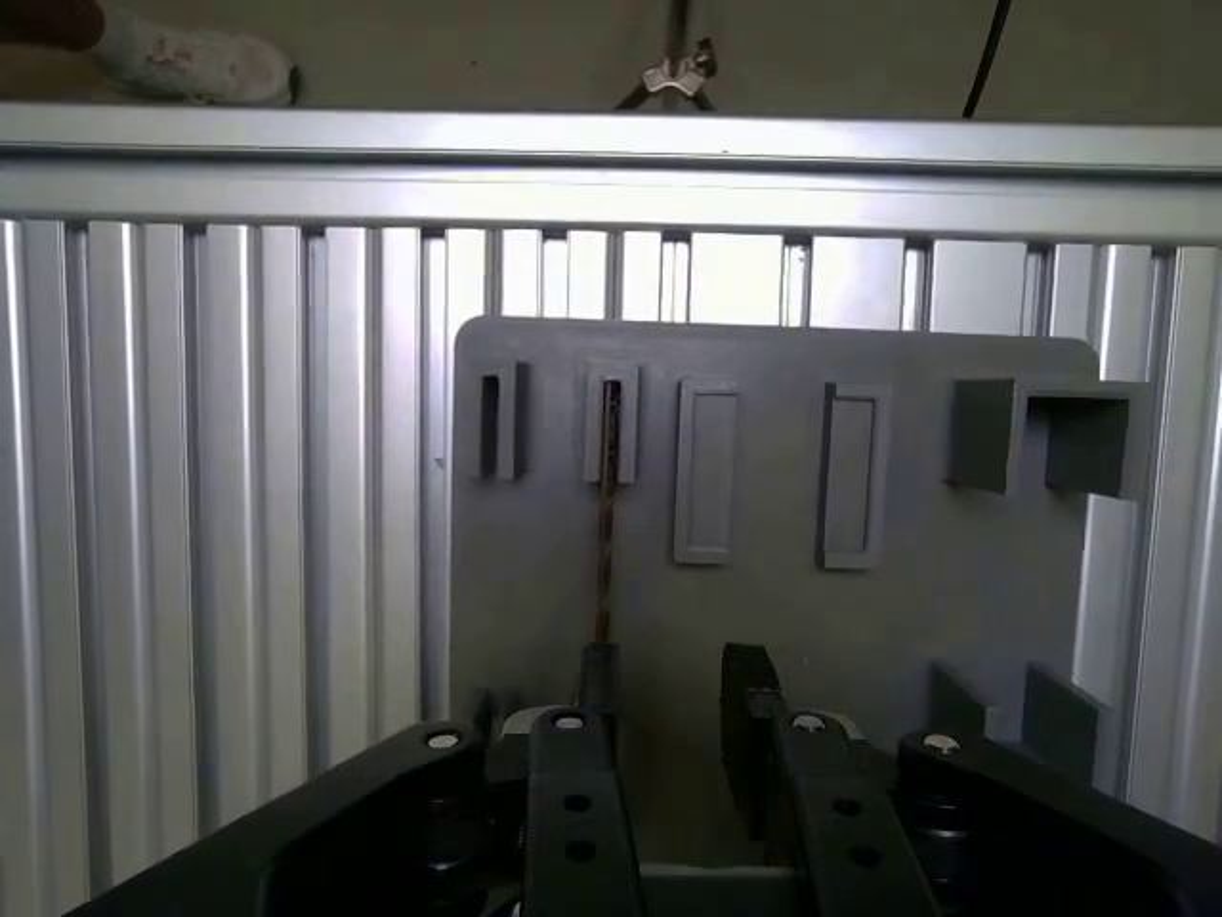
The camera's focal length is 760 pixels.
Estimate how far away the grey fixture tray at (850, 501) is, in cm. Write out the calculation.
Actual size ≈ 20.6 cm
Edge pixels: (451, 585), (1075, 607)
Size in the image = √((1075 − 451)² + (607 − 585)²) = 624 px
Depth = focal length × actual size ÷ size in the image = 760 × 20.6 ÷ 624 = 25.1 cm
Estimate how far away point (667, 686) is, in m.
0.250
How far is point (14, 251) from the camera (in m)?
0.249
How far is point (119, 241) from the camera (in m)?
0.248
